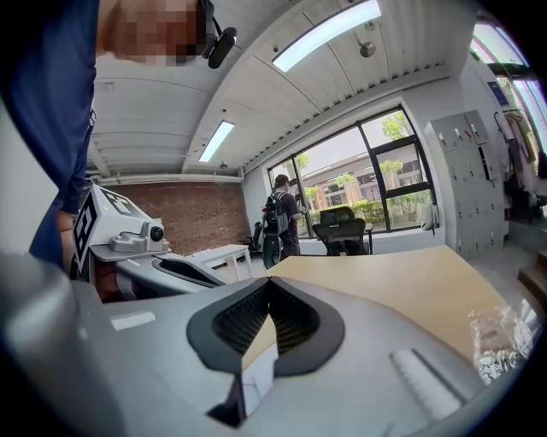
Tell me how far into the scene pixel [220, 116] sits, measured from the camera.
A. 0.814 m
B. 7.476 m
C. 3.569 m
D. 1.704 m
D
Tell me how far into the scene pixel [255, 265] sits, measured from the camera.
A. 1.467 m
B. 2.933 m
B
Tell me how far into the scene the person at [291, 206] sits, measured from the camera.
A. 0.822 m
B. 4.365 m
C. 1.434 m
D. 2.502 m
C
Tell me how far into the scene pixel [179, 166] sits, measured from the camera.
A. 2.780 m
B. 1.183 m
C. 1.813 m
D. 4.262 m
A
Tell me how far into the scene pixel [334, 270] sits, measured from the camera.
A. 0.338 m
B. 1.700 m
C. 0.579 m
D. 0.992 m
C
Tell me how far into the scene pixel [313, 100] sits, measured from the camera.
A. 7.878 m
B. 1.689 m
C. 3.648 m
B
